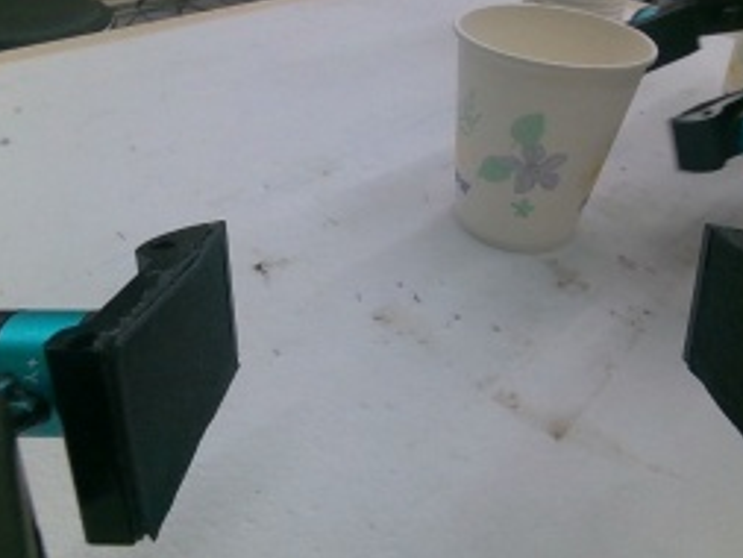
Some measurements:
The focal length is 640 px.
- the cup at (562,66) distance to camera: 20.5 cm
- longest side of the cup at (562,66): 9.6 cm
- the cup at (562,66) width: 5.8 cm
